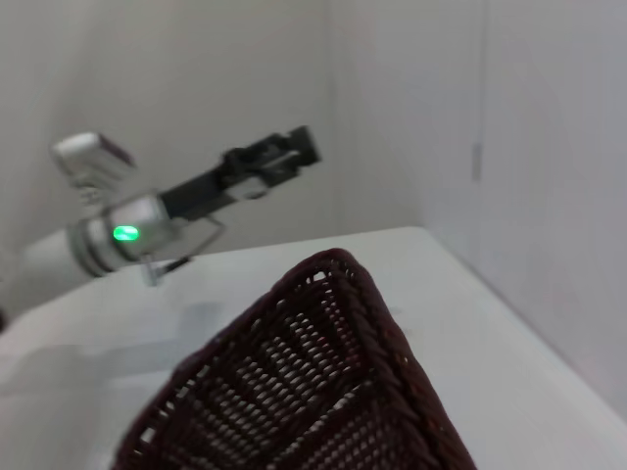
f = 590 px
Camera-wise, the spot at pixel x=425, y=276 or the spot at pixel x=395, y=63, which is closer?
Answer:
the spot at pixel x=425, y=276
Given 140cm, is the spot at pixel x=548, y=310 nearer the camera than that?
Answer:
yes
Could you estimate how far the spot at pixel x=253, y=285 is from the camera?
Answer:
80.3cm
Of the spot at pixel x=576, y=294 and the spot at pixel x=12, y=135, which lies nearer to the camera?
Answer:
the spot at pixel x=576, y=294
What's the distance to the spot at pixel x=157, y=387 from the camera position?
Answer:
60.1cm
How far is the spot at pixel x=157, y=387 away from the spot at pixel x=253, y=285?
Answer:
23.1cm
